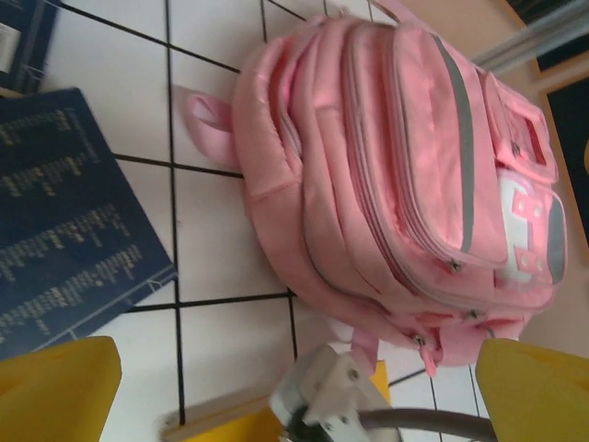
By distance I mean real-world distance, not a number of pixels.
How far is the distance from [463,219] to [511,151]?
16.3cm

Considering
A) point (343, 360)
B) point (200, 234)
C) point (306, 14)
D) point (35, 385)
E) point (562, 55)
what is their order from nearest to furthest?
point (35, 385) < point (343, 360) < point (200, 234) < point (306, 14) < point (562, 55)

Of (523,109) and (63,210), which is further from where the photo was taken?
(523,109)

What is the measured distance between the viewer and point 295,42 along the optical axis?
0.972 ft

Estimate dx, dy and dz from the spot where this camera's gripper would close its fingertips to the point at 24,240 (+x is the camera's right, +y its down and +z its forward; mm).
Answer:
(-139, -25, 91)

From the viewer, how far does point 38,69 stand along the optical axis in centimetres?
21.3

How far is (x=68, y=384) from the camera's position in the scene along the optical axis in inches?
2.93

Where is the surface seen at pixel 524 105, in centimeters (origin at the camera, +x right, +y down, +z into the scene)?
(29.7, -15.1, 46.2)

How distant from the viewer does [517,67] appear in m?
0.707

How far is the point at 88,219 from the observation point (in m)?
0.207

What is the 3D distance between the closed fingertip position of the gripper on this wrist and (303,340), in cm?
22.4

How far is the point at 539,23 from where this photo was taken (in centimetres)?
65.1

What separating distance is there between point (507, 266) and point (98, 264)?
35.3 centimetres

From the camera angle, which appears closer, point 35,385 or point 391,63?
point 35,385

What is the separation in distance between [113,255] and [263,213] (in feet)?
0.336

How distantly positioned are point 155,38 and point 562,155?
0.697m

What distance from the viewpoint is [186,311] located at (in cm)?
24.8

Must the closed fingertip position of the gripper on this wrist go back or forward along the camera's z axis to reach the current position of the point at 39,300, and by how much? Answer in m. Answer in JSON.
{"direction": "forward", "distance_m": 0.092}

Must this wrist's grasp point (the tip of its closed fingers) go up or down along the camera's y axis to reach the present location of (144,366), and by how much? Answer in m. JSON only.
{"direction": "down", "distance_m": 0.054}

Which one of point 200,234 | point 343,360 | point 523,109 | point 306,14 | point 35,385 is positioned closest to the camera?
point 35,385

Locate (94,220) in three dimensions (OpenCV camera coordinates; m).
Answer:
(-0.115, -0.002, 0.209)

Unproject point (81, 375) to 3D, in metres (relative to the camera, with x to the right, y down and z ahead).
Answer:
(-0.046, 0.033, 0.079)

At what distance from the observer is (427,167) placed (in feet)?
0.907

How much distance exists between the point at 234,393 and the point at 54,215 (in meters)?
0.165

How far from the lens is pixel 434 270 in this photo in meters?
0.279

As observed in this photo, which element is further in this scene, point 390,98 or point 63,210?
point 390,98

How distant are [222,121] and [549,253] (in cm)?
38.9
